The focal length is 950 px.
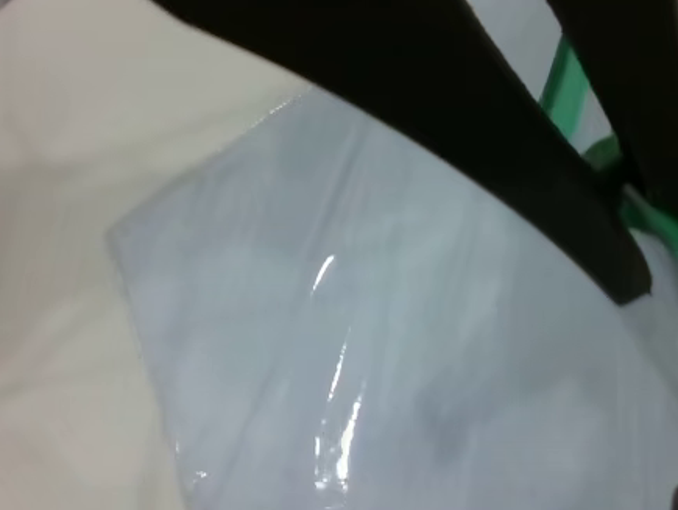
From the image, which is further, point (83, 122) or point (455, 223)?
point (83, 122)

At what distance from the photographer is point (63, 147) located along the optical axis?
1.365 feet

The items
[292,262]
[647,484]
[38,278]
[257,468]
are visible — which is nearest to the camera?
[647,484]

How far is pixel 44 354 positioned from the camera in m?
0.368

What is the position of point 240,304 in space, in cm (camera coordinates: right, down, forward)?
(-3.5, 1.8, 33.5)

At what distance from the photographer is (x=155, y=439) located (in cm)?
32.6

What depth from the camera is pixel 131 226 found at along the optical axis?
376mm

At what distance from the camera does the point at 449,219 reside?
0.307m

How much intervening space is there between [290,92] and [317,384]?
0.132m

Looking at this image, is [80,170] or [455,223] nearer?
[455,223]

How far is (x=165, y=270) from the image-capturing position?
0.358 m

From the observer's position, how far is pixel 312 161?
34.8cm

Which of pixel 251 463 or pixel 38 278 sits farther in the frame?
pixel 38 278

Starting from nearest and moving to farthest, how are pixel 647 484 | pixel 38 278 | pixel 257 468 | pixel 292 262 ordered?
pixel 647 484 → pixel 257 468 → pixel 292 262 → pixel 38 278

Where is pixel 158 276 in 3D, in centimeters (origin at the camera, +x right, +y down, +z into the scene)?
(-6.7, 0.8, 35.9)

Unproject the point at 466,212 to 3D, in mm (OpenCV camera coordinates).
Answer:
(41, -14, 306)

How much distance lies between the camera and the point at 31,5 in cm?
47.2

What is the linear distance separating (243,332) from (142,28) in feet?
0.552

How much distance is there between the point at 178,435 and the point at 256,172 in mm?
102

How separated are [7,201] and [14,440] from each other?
0.370ft

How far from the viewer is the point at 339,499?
25.7 cm

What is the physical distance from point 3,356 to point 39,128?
10.8 centimetres

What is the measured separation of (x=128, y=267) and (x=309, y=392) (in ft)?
0.374
